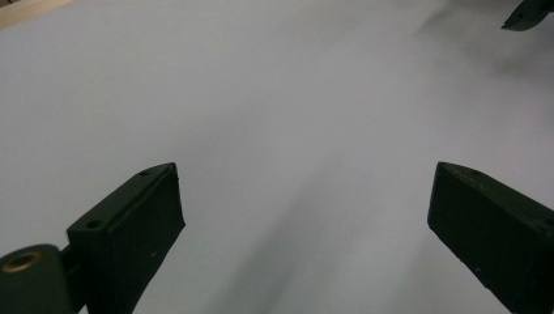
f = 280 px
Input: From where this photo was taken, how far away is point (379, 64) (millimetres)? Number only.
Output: 237
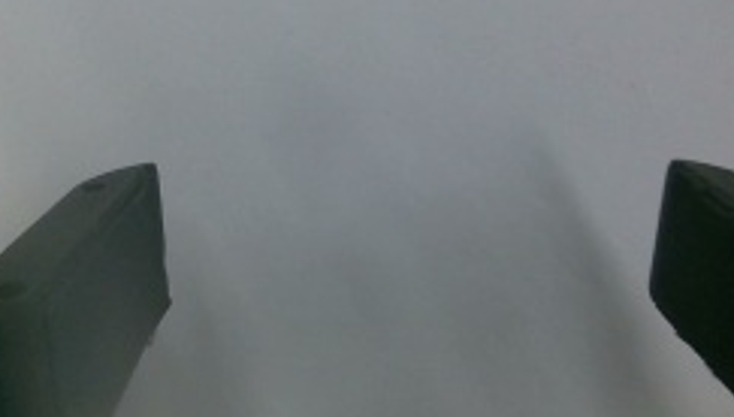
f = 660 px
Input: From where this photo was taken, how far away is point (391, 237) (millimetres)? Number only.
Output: 135
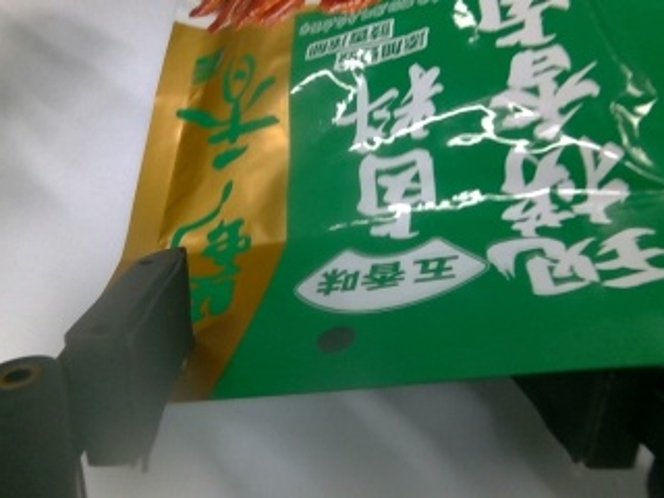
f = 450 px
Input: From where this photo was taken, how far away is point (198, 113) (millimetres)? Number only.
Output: 146
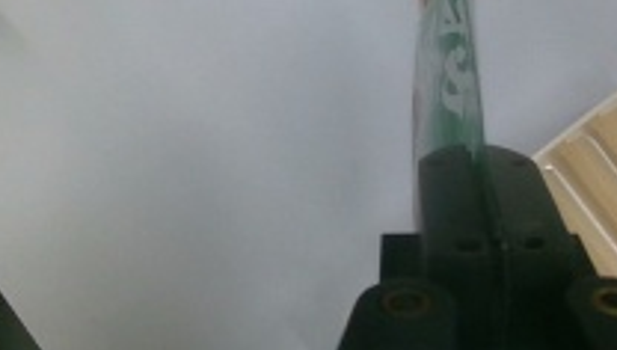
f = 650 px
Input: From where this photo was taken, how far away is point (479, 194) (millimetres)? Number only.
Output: 102
